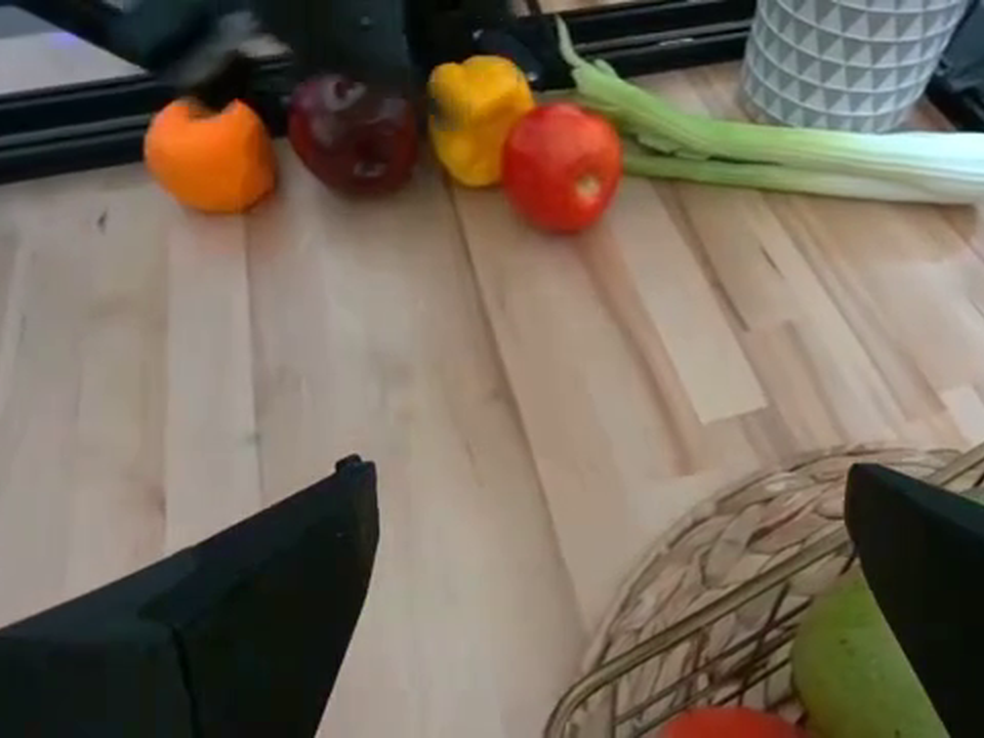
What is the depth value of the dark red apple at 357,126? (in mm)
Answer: I'd estimate 408mm.
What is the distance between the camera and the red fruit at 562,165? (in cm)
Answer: 38.7cm or so.
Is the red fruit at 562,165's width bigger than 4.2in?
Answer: No.
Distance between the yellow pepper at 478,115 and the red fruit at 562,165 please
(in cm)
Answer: 7.1cm
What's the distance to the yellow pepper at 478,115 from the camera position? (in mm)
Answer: The camera is 414mm from the yellow pepper at 478,115.
